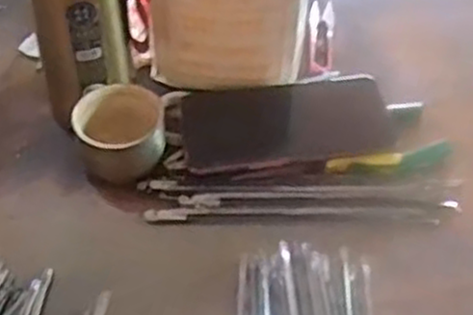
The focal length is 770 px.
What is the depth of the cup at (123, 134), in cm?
55.8
